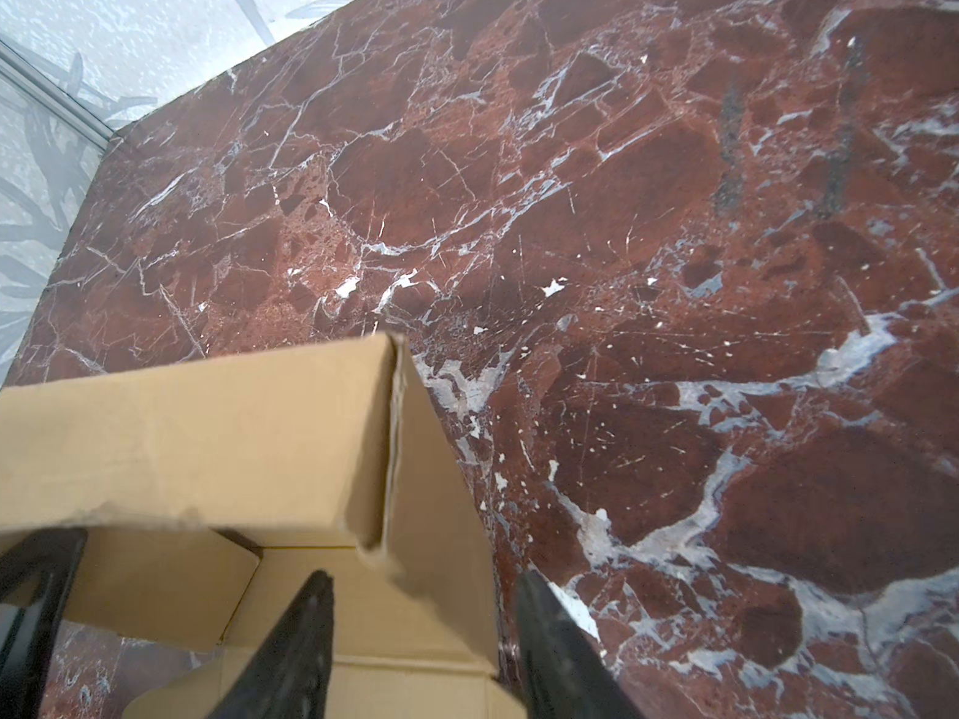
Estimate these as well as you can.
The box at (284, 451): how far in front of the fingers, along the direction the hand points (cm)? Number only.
1.3
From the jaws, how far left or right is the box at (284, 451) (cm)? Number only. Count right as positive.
-2.9
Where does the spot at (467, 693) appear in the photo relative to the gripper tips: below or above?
below
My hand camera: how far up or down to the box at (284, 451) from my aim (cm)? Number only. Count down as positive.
-2.7
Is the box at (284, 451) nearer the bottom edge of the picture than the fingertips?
no
